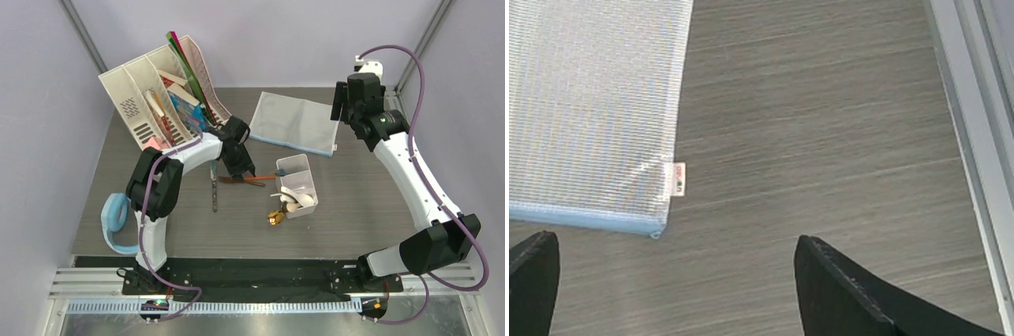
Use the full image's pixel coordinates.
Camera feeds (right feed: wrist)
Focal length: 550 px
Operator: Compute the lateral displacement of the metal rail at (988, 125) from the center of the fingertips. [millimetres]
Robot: 261 mm right
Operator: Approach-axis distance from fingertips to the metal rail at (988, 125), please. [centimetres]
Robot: 25.0 cm
